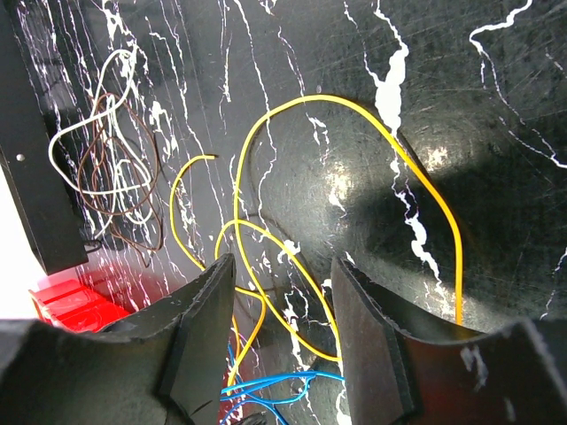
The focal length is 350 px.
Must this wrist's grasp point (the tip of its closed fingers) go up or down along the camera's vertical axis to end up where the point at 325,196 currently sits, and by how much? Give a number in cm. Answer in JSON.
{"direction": "up", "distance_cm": 2.9}

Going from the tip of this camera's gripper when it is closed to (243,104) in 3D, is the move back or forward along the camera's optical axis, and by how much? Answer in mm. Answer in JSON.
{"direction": "forward", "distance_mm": 37}

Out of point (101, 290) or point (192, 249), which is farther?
point (101, 290)

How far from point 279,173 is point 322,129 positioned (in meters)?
0.038

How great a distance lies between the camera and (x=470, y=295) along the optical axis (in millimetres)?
128

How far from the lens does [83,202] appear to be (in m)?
0.483

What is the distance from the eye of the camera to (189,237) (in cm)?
27.9

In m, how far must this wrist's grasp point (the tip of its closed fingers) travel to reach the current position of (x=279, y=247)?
0.052

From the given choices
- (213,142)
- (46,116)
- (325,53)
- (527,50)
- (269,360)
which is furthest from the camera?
(46,116)

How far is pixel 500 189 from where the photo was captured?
0.111 metres

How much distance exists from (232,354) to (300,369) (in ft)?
0.276

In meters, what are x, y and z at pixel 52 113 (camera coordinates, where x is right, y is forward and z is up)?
(-0.316, 0.463, 0.138)

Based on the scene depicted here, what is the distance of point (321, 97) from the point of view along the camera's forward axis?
0.489 feet

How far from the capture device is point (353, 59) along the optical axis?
0.134m

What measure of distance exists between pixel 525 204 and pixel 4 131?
1.668 ft

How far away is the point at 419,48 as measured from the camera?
0.379 ft

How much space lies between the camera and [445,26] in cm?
10.8

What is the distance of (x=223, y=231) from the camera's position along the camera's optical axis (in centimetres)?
23.5

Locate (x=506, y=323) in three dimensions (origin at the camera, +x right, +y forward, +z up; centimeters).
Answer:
(7.8, 12.2, -3.8)

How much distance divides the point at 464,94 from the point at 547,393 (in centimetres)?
10.2

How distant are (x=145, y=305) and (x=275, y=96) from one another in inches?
13.49

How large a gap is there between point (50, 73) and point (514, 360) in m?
0.532

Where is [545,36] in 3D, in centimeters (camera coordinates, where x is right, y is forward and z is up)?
(7.0, 9.2, 4.8)

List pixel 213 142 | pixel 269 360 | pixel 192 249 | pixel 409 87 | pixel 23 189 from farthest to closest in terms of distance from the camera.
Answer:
pixel 23 189 > pixel 192 249 > pixel 269 360 > pixel 213 142 > pixel 409 87

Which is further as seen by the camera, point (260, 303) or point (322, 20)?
point (260, 303)

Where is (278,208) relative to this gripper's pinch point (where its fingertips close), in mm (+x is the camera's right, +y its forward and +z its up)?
(-3, 42, 24)

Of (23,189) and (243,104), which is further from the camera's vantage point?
(23,189)
